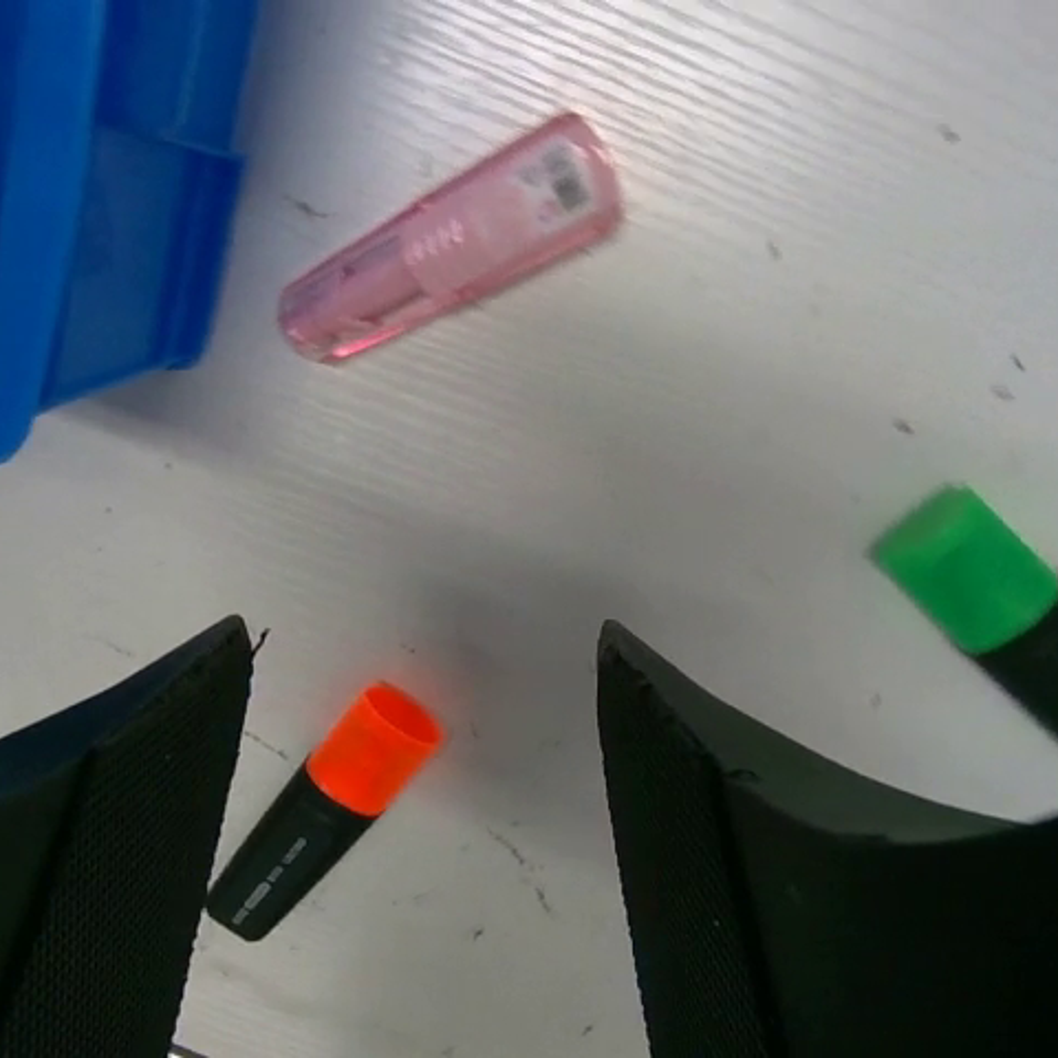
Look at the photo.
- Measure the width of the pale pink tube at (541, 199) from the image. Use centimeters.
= 2.5
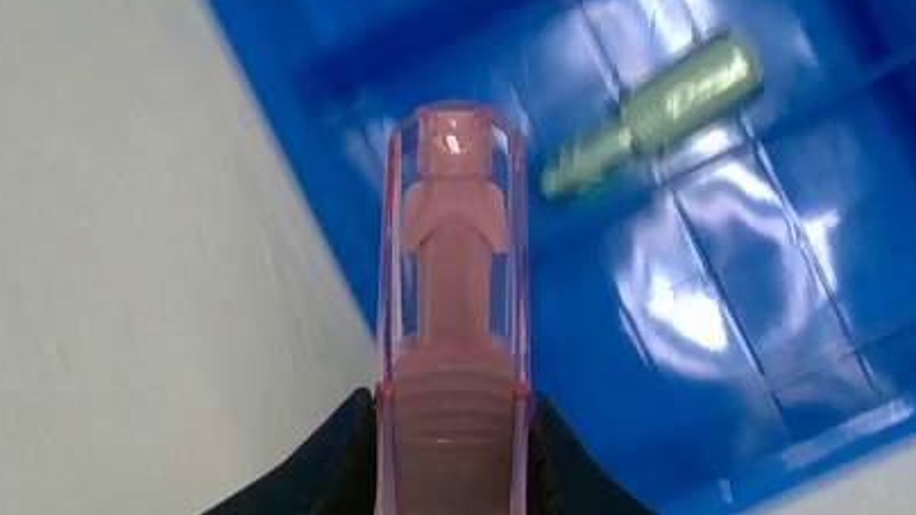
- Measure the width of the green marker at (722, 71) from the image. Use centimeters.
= 2.2
